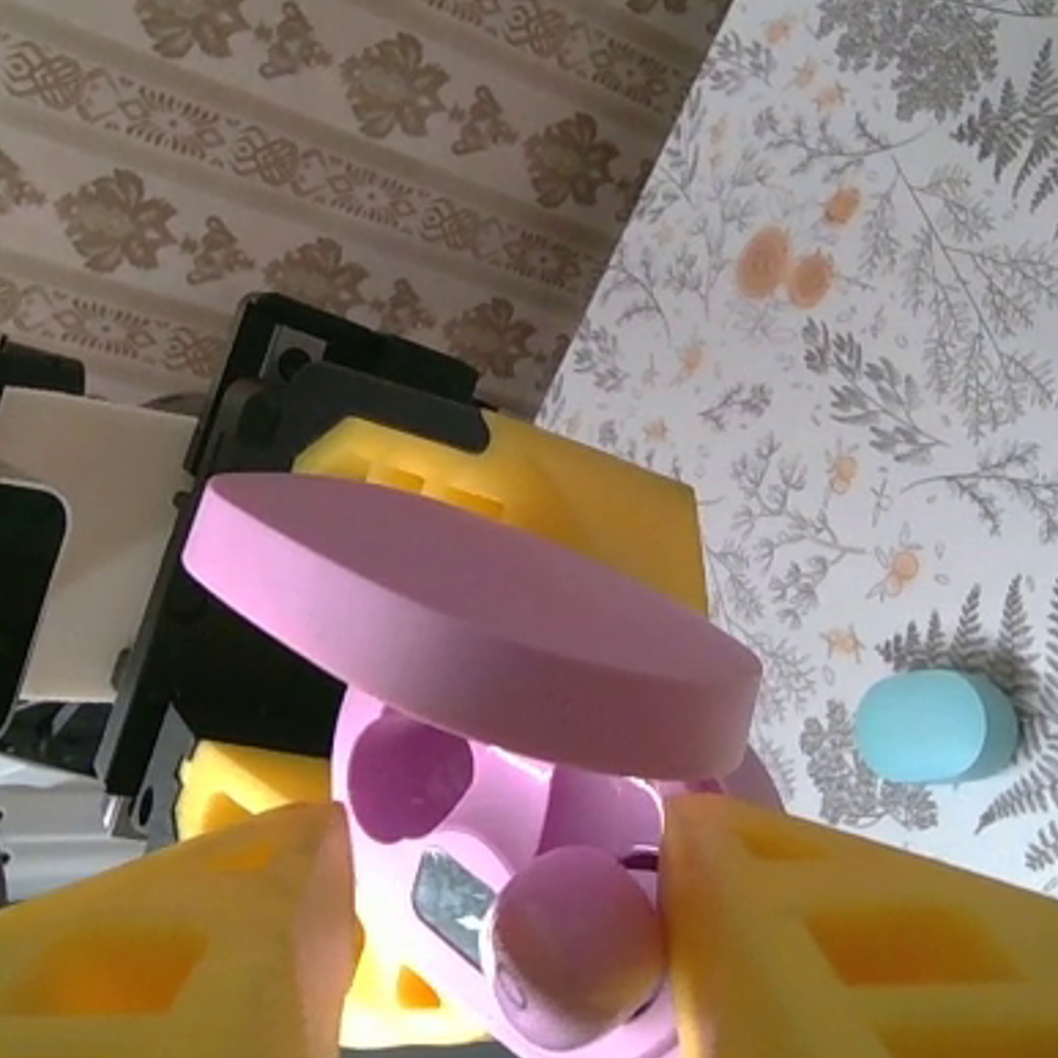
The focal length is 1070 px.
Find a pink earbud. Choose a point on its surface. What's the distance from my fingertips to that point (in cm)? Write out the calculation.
Where the fingertips would meet: at (508, 846), depth ~ 9.3 cm
Pink earbud: at (575, 941), depth ~ 8.7 cm
Forward = object depth - fingertip depth = 8.7 - 9.3 = -0.6 cm
Right of the fingertips ~ 0.5 cm
Down from the fingertips ~ 0.5 cm
Distance = sqrt(forward**2 + right**2 + down**2) = sqrt((-0.6)**2 + 0.5**2 + 0.5**2) = 0.9 cm
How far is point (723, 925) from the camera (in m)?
0.073
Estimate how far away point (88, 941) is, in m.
0.071
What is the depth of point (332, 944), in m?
0.087
